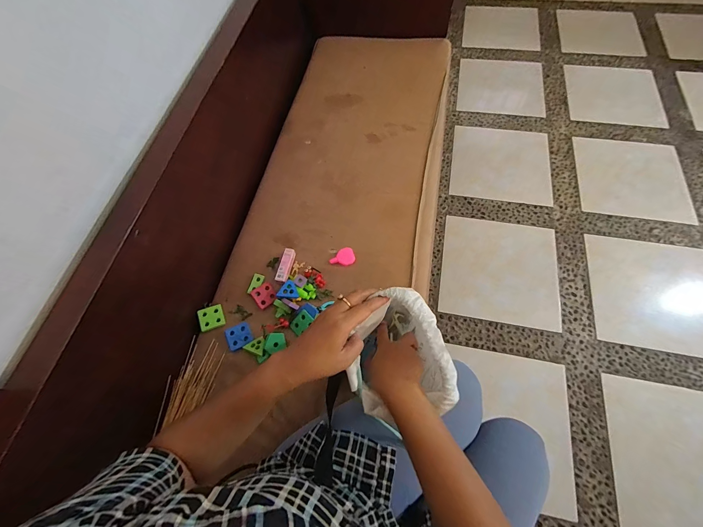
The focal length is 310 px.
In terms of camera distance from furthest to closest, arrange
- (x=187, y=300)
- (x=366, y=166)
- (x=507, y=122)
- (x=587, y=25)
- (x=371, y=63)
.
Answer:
(x=587, y=25), (x=507, y=122), (x=371, y=63), (x=366, y=166), (x=187, y=300)

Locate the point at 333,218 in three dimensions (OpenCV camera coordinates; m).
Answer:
(-0.047, -0.121, 0.821)

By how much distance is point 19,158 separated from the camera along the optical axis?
0.442 m

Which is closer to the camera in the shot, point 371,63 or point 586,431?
point 586,431

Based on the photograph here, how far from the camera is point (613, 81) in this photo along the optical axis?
150.2cm

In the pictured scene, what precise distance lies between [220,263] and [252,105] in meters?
0.461

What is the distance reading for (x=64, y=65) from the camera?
0.505m

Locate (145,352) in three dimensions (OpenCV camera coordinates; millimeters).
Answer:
(-408, 175, 611)

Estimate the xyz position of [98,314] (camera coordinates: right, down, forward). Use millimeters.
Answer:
(-423, 85, 516)

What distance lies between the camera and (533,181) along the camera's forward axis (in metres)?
1.250

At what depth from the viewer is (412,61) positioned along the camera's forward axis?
1.060 metres

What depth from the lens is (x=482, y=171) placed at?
1271 millimetres

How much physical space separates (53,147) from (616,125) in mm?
1985

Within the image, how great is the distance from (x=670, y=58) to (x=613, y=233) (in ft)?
3.836

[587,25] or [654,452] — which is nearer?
[654,452]

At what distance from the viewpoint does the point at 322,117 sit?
97.8cm

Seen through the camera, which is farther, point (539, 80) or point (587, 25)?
point (587, 25)

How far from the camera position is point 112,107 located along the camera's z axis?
0.591 meters

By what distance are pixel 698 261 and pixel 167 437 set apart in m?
1.623

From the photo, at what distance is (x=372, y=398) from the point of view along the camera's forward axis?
0.443 meters

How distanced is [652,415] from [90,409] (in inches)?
56.11

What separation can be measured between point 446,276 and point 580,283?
474 millimetres

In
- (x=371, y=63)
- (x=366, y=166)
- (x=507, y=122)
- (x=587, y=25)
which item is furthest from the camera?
(x=587, y=25)
